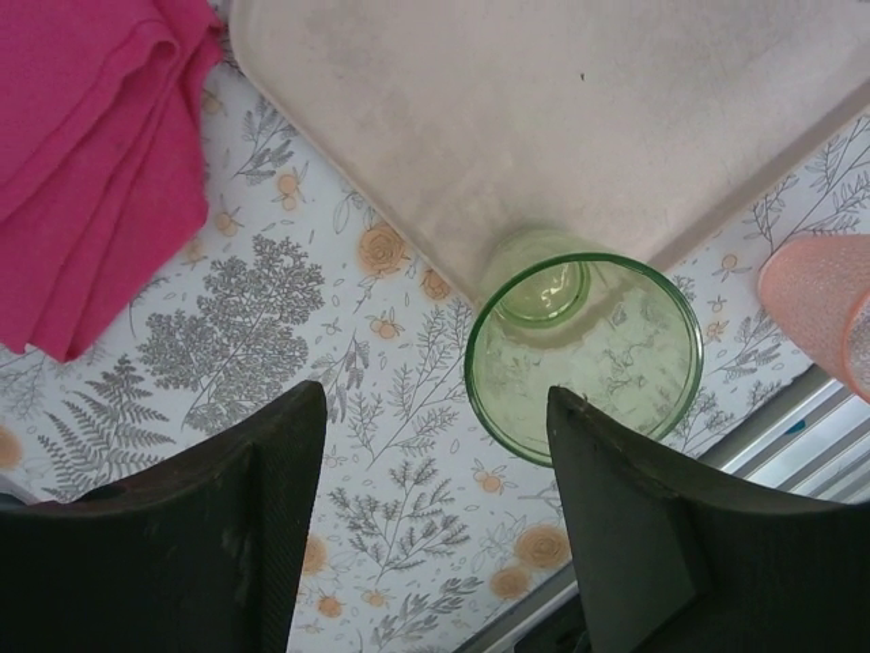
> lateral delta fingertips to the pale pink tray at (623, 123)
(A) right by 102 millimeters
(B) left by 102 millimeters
A
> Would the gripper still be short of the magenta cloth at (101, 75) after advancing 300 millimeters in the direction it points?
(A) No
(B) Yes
A
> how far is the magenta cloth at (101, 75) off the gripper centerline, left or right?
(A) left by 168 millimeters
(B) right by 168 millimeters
A
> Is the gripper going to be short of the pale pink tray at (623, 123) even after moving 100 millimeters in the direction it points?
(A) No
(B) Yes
B
